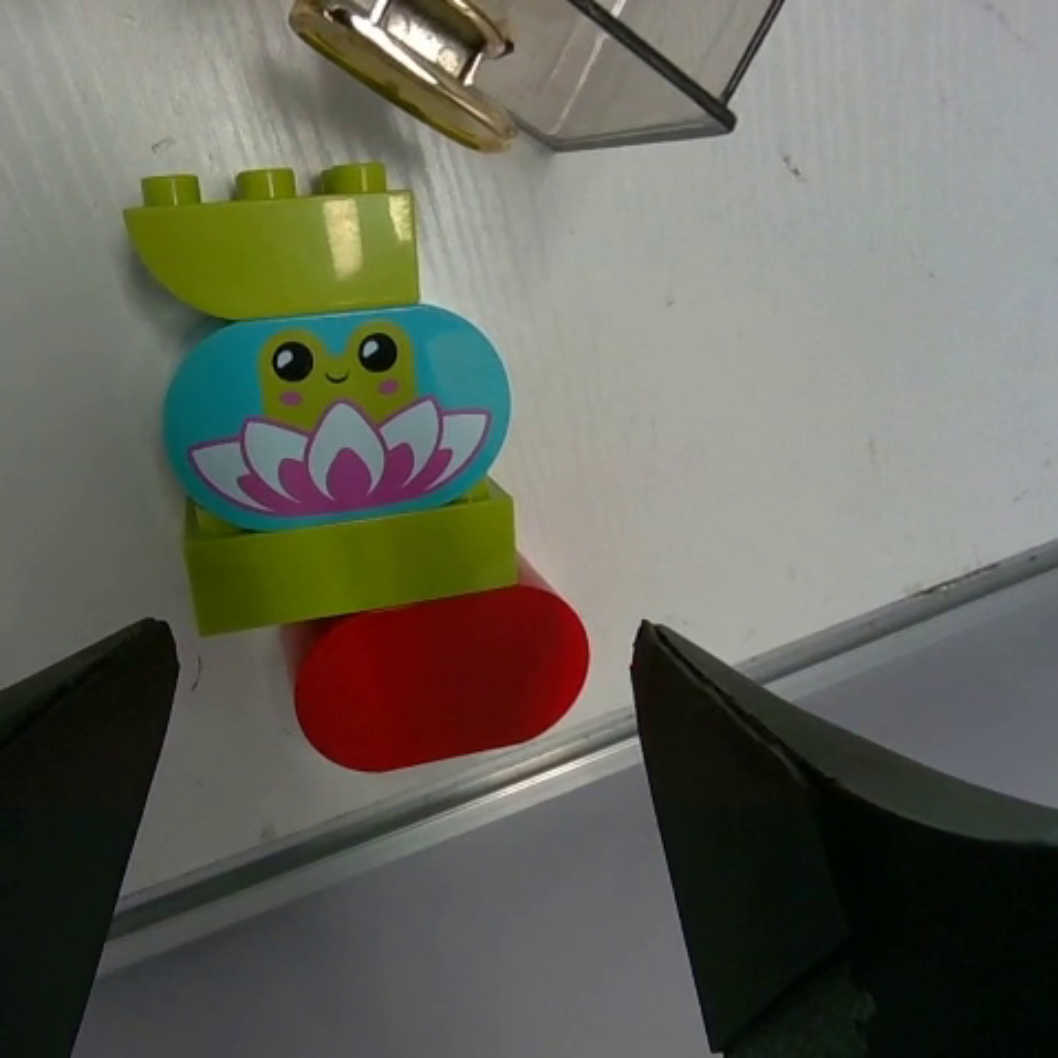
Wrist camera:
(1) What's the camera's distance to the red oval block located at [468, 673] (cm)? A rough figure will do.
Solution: 18 cm
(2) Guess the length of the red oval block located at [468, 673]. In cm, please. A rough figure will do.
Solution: 6 cm
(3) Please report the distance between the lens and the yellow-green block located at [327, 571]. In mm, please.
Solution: 166 mm
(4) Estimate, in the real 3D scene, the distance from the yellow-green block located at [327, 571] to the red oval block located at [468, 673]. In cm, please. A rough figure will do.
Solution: 4 cm
